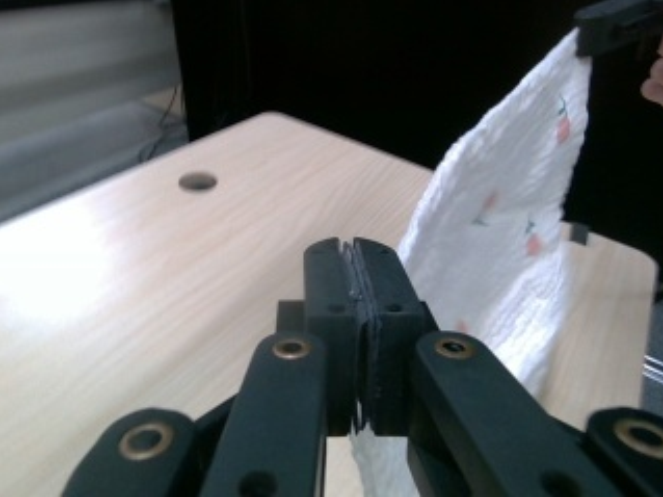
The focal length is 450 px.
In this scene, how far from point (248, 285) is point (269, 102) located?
100.0 centimetres

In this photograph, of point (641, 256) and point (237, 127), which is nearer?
point (641, 256)

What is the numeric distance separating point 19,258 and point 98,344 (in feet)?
0.49

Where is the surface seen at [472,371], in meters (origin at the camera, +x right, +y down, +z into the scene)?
(0.021, 0.018, 0.067)

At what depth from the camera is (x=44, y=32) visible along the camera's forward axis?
1.31 m

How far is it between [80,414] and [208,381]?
0.09 m

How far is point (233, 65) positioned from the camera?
4.280ft

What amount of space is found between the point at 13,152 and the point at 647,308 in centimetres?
181.2

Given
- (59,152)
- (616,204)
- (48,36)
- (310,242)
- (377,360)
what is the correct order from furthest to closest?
(59,152) → (48,36) → (616,204) → (310,242) → (377,360)

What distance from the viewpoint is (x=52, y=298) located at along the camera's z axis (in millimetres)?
391

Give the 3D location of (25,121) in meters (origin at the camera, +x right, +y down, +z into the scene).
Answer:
(-0.990, -0.412, 1.383)

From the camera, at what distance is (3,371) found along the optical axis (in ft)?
1.08

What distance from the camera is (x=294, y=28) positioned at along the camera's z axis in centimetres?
115.5

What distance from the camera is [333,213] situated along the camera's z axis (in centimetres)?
55.2

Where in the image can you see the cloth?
[495,236]

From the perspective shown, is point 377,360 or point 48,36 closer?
point 377,360

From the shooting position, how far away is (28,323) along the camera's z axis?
0.37 metres

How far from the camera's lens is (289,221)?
0.53 metres
